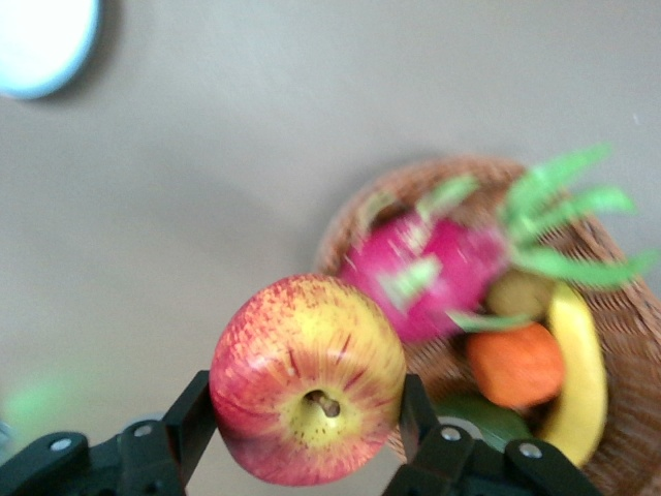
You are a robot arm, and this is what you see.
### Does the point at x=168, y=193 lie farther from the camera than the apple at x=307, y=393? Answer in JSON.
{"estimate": true}

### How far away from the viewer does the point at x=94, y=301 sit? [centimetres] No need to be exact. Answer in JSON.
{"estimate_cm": 46}

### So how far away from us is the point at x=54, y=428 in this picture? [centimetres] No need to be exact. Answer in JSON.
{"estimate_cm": 50}

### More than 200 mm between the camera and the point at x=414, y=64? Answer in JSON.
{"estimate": true}

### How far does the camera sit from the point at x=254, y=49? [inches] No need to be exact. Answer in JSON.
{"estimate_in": 15}

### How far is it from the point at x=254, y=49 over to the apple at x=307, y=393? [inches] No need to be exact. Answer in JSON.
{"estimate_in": 14}

